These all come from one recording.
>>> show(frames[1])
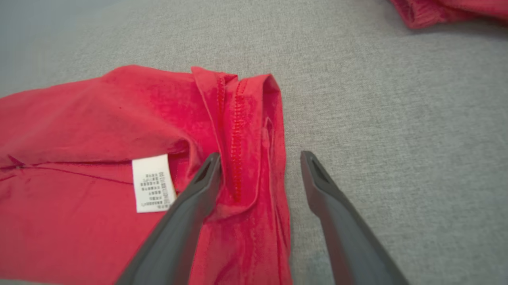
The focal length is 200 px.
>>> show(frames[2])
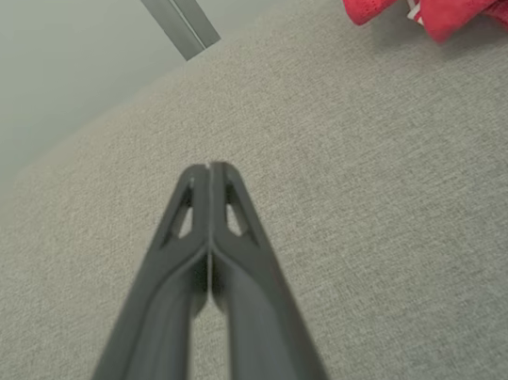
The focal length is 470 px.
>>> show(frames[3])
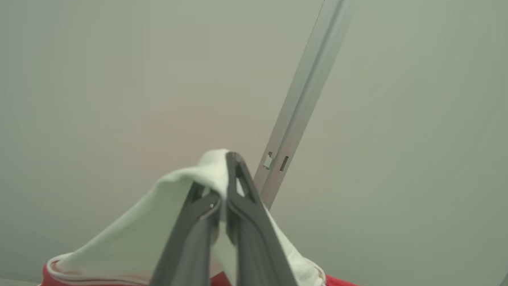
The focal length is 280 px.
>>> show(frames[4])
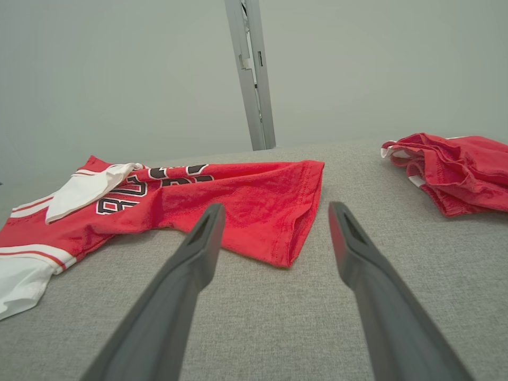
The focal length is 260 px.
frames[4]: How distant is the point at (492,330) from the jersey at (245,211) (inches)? Somewhere around 9 in.
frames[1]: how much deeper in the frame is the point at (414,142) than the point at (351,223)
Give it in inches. 2 in more distance.
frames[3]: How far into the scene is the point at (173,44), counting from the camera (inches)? Roughly 15 in.
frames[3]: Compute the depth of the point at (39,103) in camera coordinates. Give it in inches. Its depth is about 14 in.
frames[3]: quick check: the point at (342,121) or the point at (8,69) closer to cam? The nearer one is the point at (8,69).
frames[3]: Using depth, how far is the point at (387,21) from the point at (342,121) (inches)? Best guess: 7 in.
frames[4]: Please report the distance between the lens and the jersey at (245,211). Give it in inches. 11 in or so.
